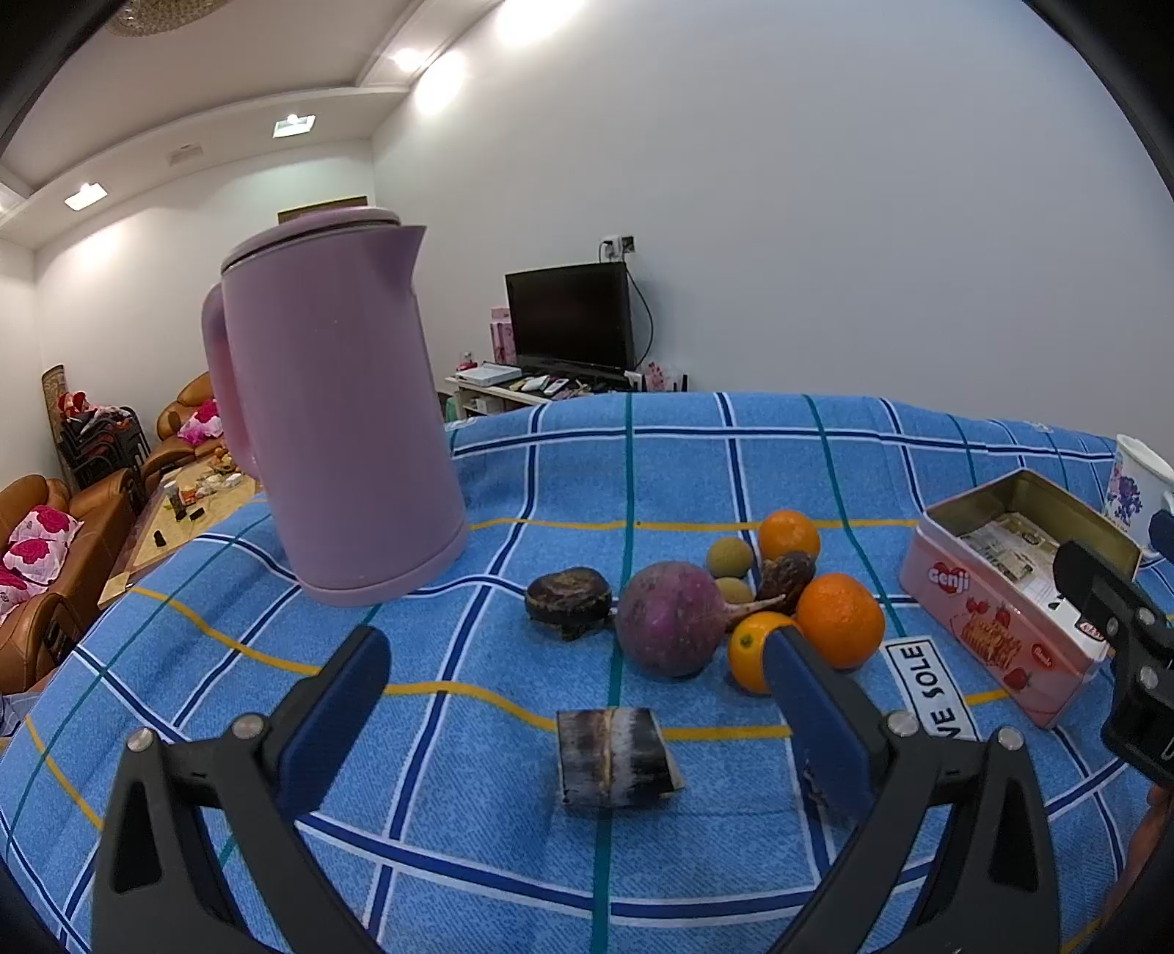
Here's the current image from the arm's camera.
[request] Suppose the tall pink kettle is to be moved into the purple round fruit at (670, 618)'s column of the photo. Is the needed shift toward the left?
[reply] No
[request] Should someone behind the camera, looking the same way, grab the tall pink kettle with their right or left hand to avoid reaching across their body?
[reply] Left
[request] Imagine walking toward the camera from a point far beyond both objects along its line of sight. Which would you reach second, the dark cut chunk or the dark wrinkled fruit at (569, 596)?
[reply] The dark cut chunk
